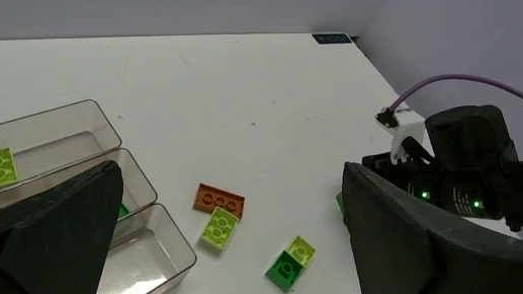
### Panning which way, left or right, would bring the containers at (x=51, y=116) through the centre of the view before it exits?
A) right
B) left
B

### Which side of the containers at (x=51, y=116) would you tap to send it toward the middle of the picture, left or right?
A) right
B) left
B

